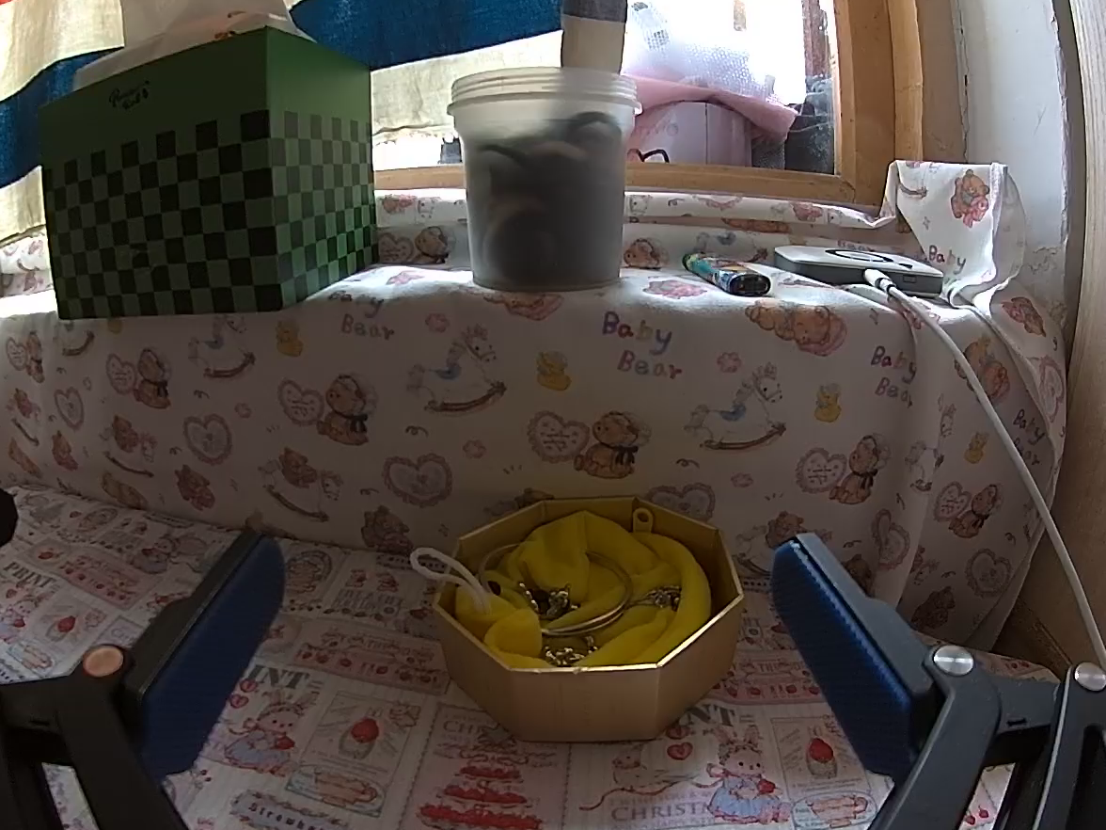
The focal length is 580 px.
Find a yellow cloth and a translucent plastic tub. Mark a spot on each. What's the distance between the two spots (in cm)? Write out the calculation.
Yellow cloth: at (552, 560), depth ≈ 25.8 cm
Translucent plastic tub: at (542, 132), depth ≈ 24.5 cm
Difference in the image plane ≈ 19.5 cm
Depth difference = 25.8 − 24.5 = 1.3 cm
Straight-line distance = √(difference in the image plane² + depth difference²) = √(19.5² + 1.3²) = 19.5 cm
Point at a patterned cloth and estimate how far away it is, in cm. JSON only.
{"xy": [370, 815], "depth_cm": 14.4}
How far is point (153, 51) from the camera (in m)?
0.216
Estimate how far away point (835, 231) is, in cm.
33.1
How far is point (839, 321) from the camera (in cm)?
23.5
